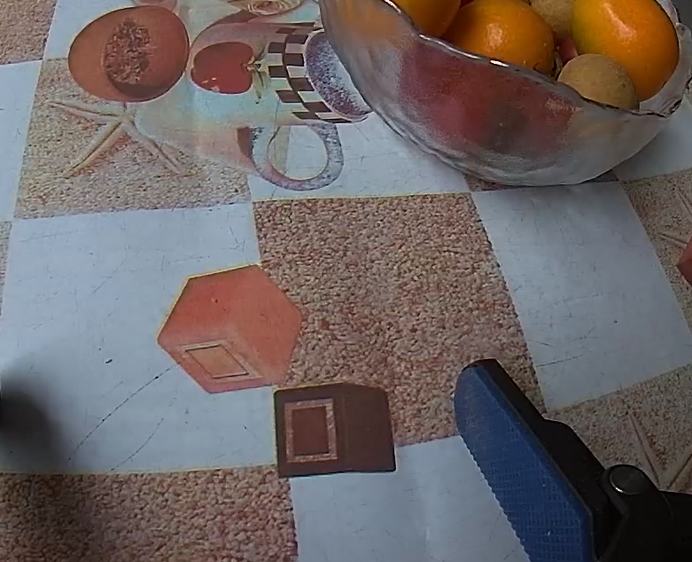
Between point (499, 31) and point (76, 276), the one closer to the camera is point (76, 276).
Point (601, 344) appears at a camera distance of fourteen centimetres.
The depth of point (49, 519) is nine centimetres.
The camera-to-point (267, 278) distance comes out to thirteen centimetres.
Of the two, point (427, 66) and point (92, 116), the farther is point (92, 116).
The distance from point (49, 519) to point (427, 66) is thirteen centimetres.
